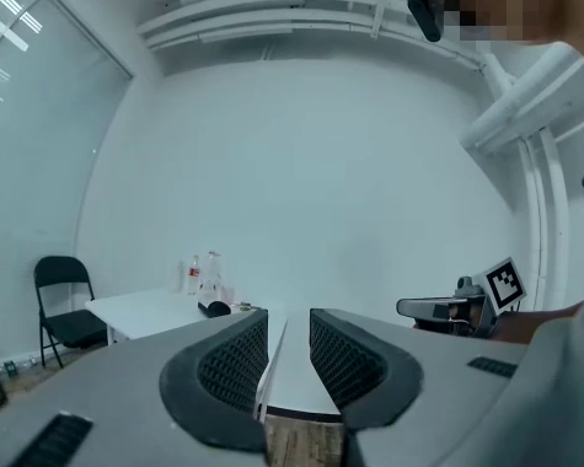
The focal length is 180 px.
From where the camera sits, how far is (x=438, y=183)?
1.024 metres

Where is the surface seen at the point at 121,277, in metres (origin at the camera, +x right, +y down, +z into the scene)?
(-1.342, 0.370, 1.144)

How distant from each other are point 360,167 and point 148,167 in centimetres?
161.4

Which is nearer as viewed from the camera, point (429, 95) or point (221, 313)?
point (221, 313)

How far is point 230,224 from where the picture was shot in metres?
1.112

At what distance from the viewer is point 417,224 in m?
1.016

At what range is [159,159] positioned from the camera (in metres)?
1.221

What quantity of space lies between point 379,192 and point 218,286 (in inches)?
43.83

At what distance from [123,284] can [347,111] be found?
2133mm

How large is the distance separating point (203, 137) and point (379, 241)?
4.628 ft

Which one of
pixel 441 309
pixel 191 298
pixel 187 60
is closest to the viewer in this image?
pixel 441 309

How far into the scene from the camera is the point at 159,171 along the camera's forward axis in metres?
1.208

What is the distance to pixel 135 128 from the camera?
4.148 ft

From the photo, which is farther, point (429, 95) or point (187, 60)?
point (187, 60)

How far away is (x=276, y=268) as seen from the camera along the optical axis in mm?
1065

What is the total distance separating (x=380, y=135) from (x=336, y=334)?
1.351 meters

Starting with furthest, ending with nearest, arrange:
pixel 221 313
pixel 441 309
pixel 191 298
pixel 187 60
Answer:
pixel 187 60 > pixel 191 298 > pixel 221 313 > pixel 441 309

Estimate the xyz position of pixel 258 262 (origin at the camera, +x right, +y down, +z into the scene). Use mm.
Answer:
(-194, 171, 1076)

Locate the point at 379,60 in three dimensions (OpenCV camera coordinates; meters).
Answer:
(0.777, -1.490, 1.147)

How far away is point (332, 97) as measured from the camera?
1.143 metres

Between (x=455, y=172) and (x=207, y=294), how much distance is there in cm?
179.3

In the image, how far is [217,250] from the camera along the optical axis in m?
1.104

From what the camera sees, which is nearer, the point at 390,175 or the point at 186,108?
the point at 390,175
